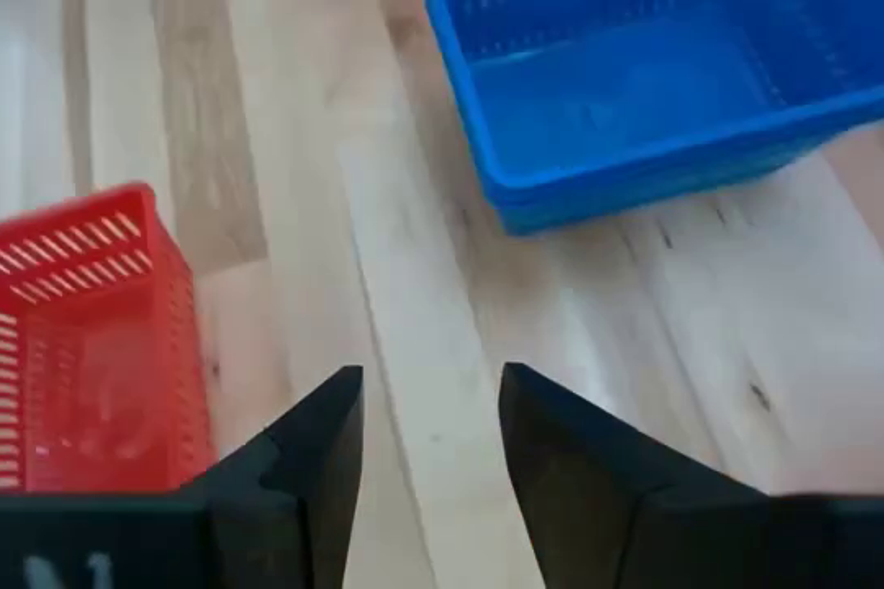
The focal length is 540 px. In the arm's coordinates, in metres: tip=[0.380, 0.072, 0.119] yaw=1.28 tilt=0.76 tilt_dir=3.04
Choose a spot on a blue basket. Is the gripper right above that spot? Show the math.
Blue basket: at (655, 90)
Where the gripper would land: (458, 453)
Offset right in the picture ≈ 0.107 m
Offset up in the picture ≈ 0.171 m
Picture right, in the arm's axes = (cos(yaw), sin(yaw)) = (cos(1.28), sin(1.28)) = (0.287, 0.958)
Picture up, in the arm's axes = (-sin(yaw), cos(yaw)) = (-0.958, 0.287)
Move = offset right × picture right + offset up × picture up = 0.107 × (0.287, 0.958) + 0.171 × (-0.958, 0.287) = (-0.133, 0.152) m
New position = tip + move = (0.380, 0.072) + (-0.133, 0.152) = (0.247, 0.224) m
Distance to move = √((-0.133)² + 0.152²) = 0.202 m
Lined up (within 0.02 m)? 0.202 ≥ 0.02, so no
